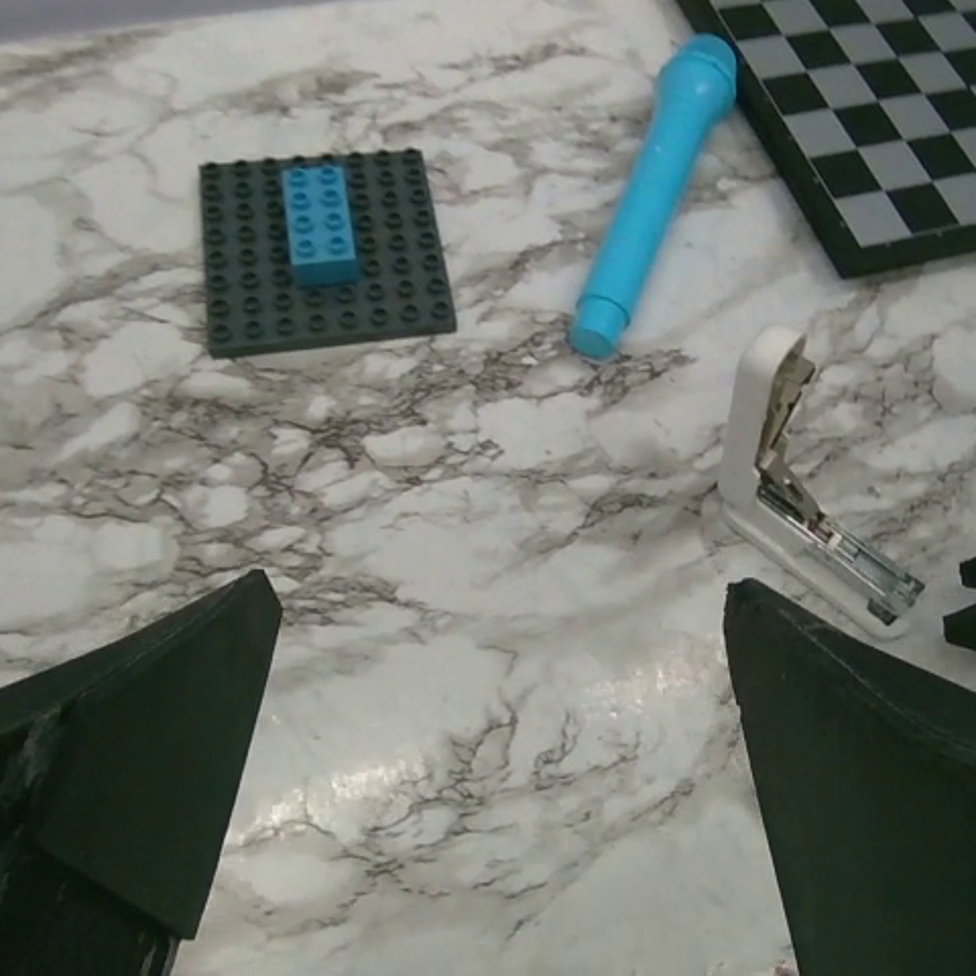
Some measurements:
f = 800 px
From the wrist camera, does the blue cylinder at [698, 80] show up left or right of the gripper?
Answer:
Pretty sure it's right.
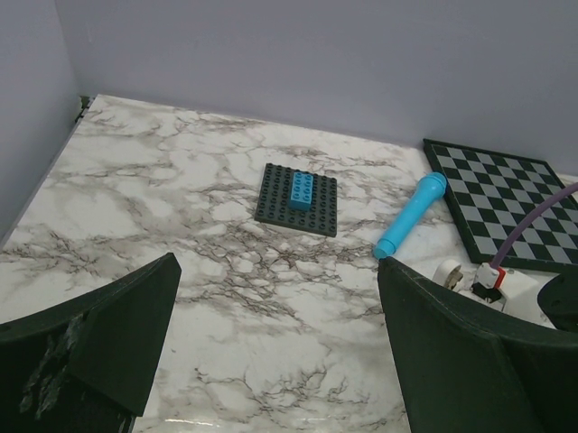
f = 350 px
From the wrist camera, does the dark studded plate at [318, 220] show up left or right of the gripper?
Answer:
Pretty sure it's right.
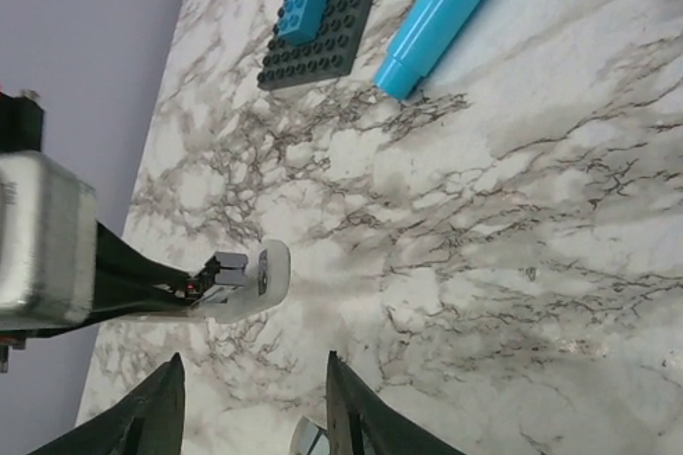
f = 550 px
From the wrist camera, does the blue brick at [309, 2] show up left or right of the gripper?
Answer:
Pretty sure it's right.
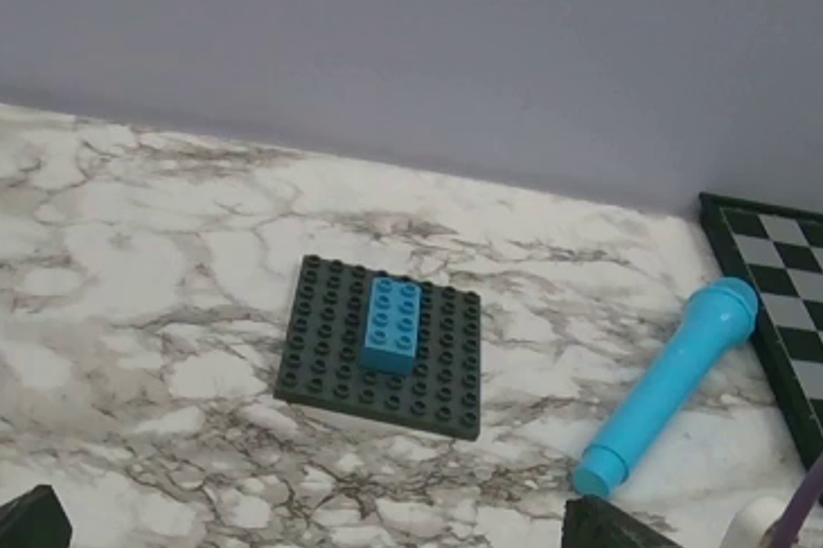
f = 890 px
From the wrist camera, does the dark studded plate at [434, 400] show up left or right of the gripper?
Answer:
Pretty sure it's right.
